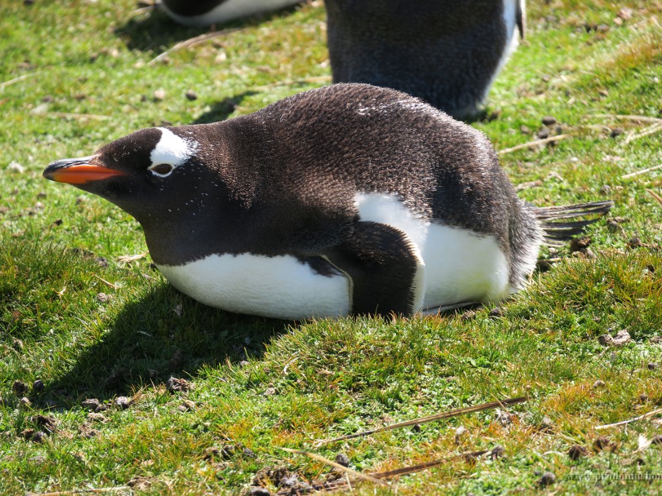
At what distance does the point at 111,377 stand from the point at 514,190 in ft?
10.7

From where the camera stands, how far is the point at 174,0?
21.5 m

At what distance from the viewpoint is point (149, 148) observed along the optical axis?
32.2ft

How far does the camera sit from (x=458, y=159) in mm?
10563

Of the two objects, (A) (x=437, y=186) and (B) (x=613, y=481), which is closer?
(B) (x=613, y=481)

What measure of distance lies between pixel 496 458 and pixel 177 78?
12069 mm

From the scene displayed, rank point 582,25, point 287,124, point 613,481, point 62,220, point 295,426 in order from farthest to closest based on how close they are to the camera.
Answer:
1. point 582,25
2. point 62,220
3. point 287,124
4. point 295,426
5. point 613,481

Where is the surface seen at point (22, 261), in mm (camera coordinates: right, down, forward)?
(-2133, 92, 11654)

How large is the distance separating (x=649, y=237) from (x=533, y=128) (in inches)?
175

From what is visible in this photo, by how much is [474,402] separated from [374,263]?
53.0 inches

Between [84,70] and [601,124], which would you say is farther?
[84,70]

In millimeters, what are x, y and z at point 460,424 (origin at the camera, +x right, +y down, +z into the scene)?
(649, 887, 8469)

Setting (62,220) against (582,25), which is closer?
(62,220)

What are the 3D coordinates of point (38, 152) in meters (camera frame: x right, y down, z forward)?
(-2.83, -0.93, 16.34)

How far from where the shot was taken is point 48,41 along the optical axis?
21090 millimetres

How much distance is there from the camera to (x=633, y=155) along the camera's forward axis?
1379 centimetres

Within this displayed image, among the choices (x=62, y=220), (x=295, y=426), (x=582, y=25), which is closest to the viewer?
(x=295, y=426)

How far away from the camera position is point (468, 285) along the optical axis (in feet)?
35.8

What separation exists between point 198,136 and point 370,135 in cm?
107

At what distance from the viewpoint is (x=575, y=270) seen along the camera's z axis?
1067cm

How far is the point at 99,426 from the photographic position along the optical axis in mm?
9233

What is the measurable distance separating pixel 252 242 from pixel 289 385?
3.40ft

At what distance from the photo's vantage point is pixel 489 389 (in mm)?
8813
